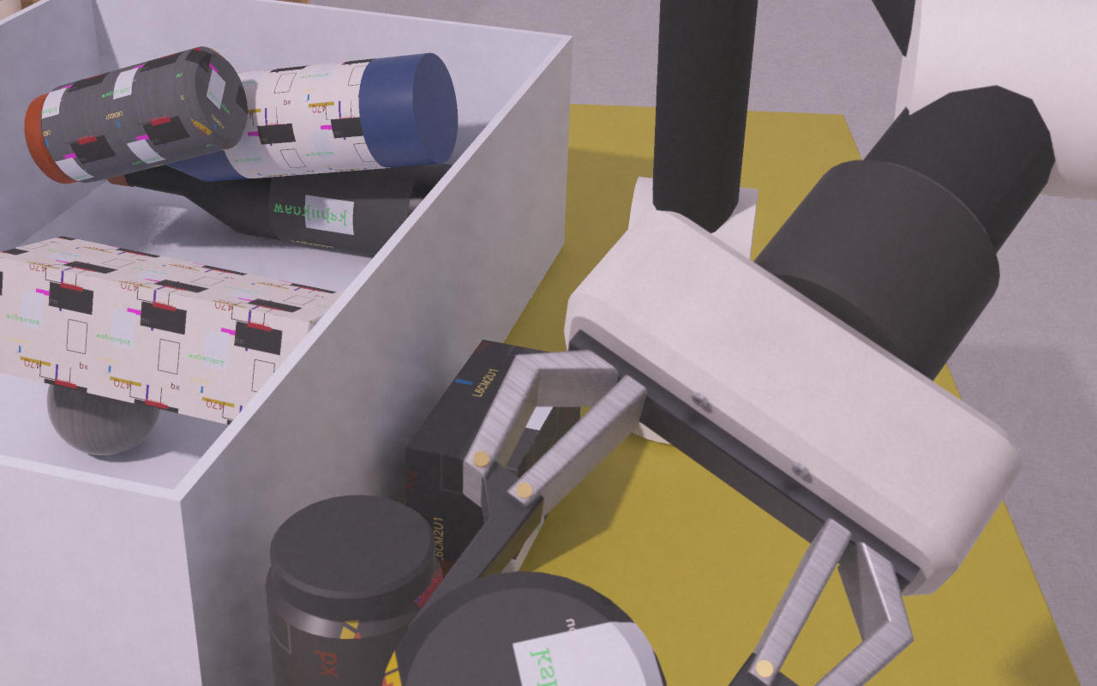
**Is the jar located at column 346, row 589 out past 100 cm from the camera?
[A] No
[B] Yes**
A

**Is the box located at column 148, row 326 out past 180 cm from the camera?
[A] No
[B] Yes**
A

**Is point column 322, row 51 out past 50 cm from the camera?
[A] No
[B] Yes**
B

